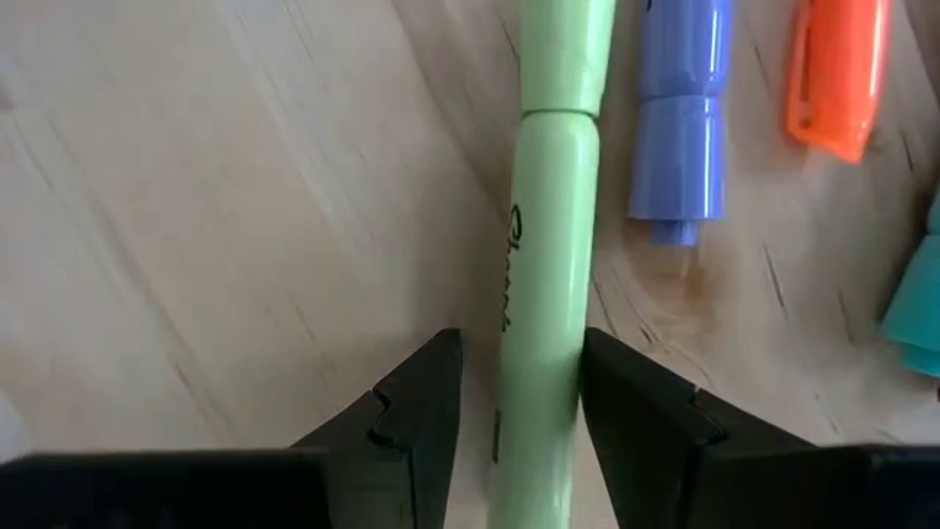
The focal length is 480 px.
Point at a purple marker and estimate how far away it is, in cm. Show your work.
Location: (677, 199)
Edges: (640, 120), (723, 123)
Span in pixels = √((723 - 640)² + (123 - 120)²) = 83 px
Real span ≈ 1.4 cm
Distance = focal length × real span / span in pixels = 480 × 1.4 / 83 = 8.1 cm
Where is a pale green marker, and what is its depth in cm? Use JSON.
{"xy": [566, 24], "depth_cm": 8.0}
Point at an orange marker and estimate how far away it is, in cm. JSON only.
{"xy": [840, 41], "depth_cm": 8.6}
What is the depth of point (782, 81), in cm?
9.2
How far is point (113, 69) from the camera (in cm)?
9.2
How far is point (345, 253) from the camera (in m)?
0.097
